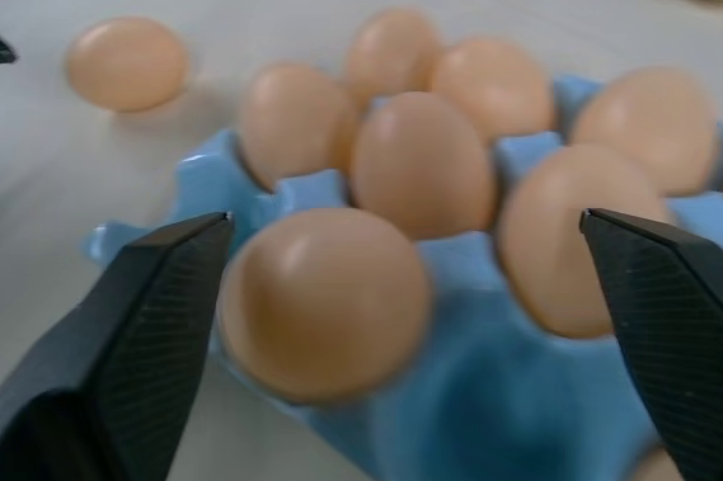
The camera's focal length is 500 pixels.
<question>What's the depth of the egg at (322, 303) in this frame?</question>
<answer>9.0 centimeters</answer>
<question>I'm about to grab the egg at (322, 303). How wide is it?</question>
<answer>3.9 centimeters</answer>
